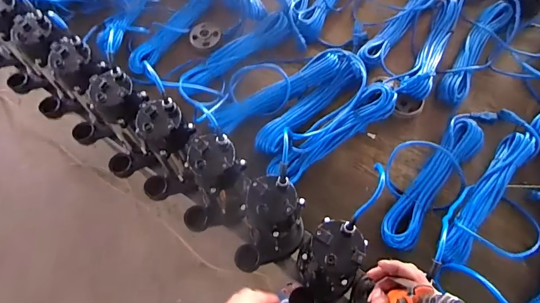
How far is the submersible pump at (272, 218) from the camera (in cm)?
68.6
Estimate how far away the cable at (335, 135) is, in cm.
85.0
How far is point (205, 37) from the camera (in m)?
1.01
